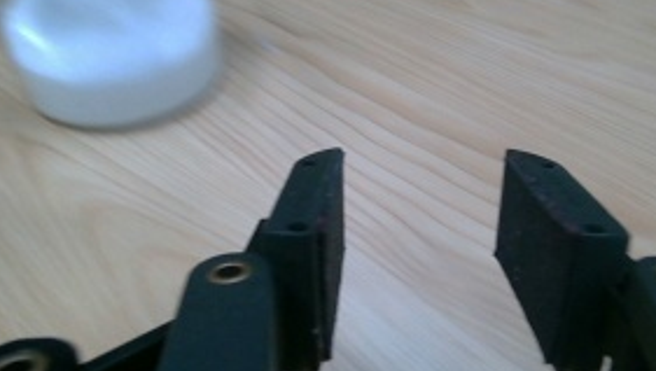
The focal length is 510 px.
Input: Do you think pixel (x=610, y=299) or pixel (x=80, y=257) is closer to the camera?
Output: pixel (x=610, y=299)
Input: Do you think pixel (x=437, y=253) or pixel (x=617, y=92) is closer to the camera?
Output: pixel (x=437, y=253)
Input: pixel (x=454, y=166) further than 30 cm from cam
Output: no
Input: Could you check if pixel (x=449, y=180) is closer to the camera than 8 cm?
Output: no
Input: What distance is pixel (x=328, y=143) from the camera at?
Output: roughly 19.8 cm
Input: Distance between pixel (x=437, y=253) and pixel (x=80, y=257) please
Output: roughly 10.9 cm
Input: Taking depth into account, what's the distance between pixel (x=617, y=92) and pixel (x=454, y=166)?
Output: roughly 10.3 cm
